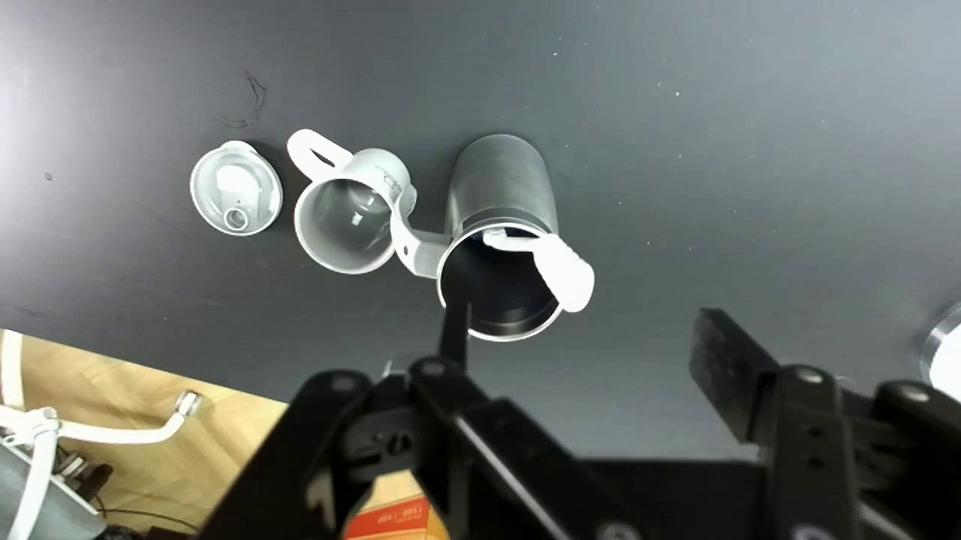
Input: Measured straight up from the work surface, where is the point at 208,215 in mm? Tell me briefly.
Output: The point at 208,215 is 21 mm above the work surface.
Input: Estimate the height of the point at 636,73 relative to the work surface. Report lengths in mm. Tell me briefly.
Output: Measured up from the work surface, the point at 636,73 is at 0 mm.
